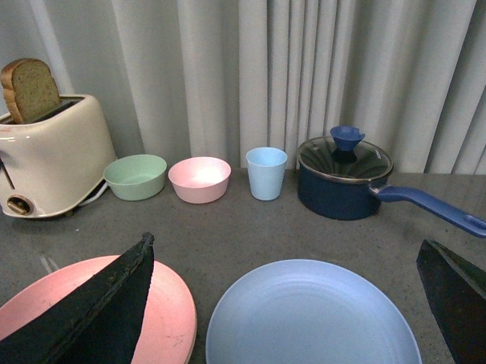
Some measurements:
Query: How does the arm need to move the fingertips, in the gripper frame, to reach the light blue plate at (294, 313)?
Result: 38 millimetres right, 269 millimetres down and 178 millimetres forward, gripper frame.
Query: What is the projected distance from the fingertips to the long handle at (389, 193) along the approach direction?
Result: 339 millimetres or so.
Query: What's the left-right separation from the fingertips to the long handle at (389, 193)?
Result: Looks like 196 millimetres right.
